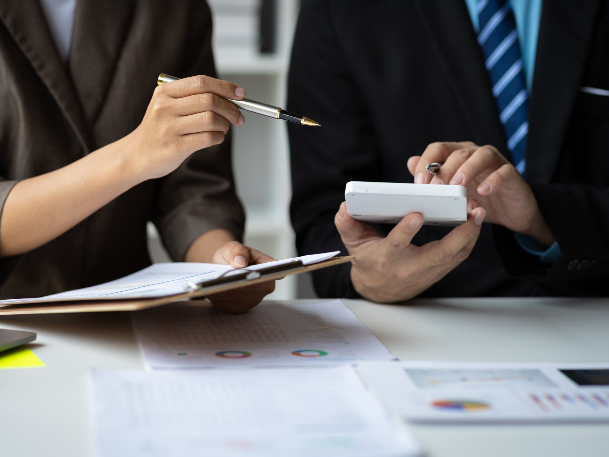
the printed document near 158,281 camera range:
0.750 m
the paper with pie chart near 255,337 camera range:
0.736 m
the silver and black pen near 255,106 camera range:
0.781 m
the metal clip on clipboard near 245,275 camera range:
0.675 m
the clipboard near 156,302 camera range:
0.635 m
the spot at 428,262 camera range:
0.827 m
